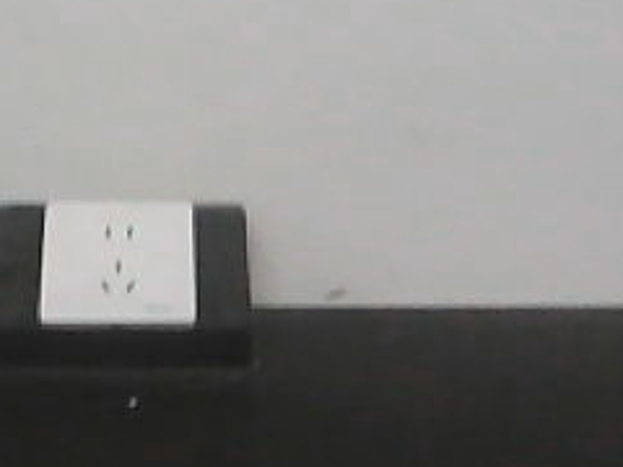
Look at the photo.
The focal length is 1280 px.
Q: For a two-finger grasp, how wide is the white wall socket? Reply in plain English.
A: The real-world width of the white wall socket is close to 8.5 cm.
Q: Please tell me the depth of the white wall socket as seen from the camera. Reply in plain English.
A: The depth of the white wall socket is 72.2 cm.
